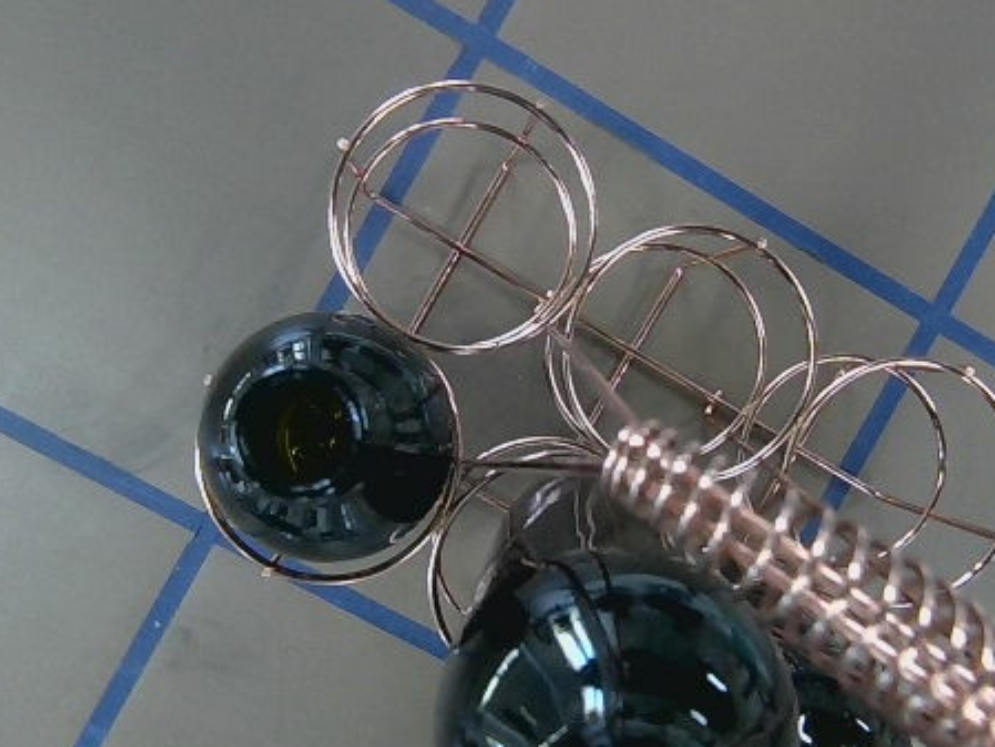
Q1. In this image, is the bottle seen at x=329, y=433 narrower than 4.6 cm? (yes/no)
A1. no

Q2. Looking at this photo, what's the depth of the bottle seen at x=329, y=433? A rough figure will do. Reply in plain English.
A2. Maybe 27 cm.

